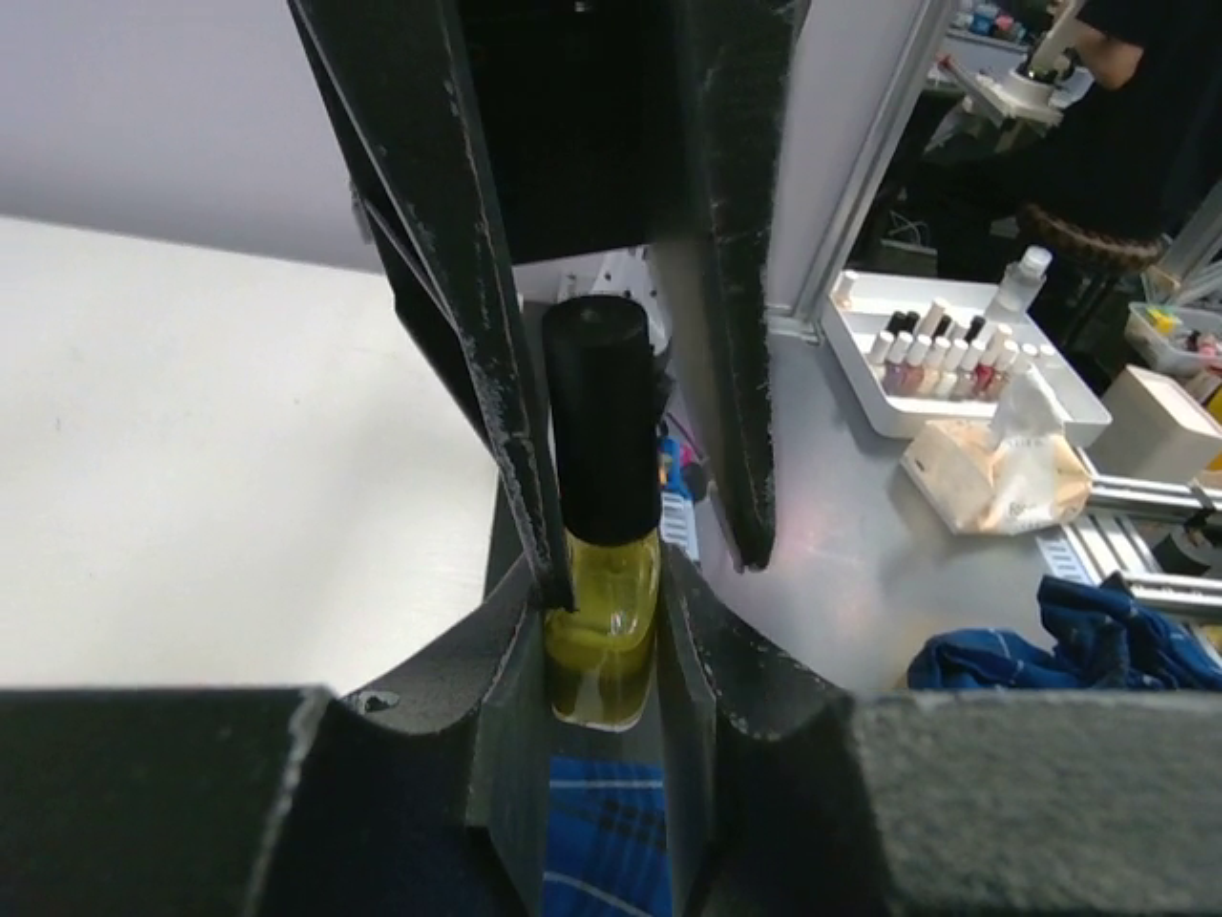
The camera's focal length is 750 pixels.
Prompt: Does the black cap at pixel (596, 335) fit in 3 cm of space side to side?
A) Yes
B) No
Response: A)

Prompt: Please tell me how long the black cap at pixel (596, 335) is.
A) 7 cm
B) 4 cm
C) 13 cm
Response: B)

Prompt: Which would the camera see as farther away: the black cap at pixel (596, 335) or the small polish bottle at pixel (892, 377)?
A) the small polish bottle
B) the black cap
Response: A)

